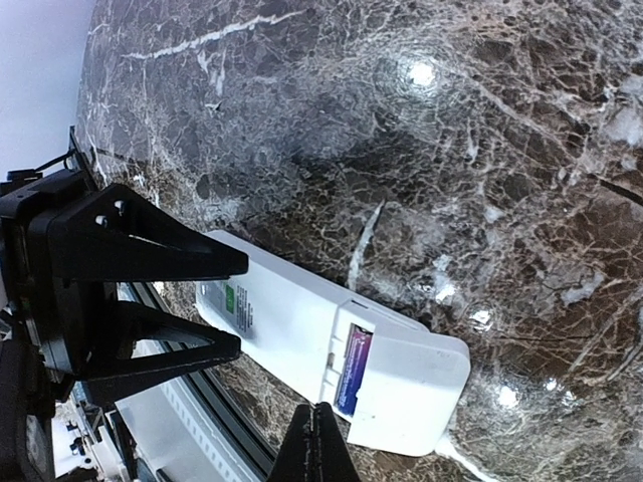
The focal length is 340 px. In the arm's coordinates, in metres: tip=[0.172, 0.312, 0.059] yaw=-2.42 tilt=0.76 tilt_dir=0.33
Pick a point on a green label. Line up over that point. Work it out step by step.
Green label: pixel (228, 290)
Going straight down, the gripper lands at: (363, 380)
Error right in the image ≈ -0.087 m
Error up in the image ≈ 0.012 m
Image right, in the arm's axes = (cos(yaw), sin(yaw)) = (cos(-2.42), sin(-2.42)) = (-0.751, -0.661)
Image up, in the arm's axes = (-sin(yaw), cos(yaw)) = (0.661, -0.751)
Move = error right × image right + error up × image up = -0.087 × (-0.751, -0.661) + 0.012 × (0.661, -0.751) = (0.073, 0.048) m
Goal = tip + move = (0.172, 0.312) + (0.073, 0.048) = (0.245, 0.360) m
Distance to move = √(0.073² + 0.048²) = 0.087 m
Already lined up (within 0.02 m)? 0.087 ≥ 0.02, so no
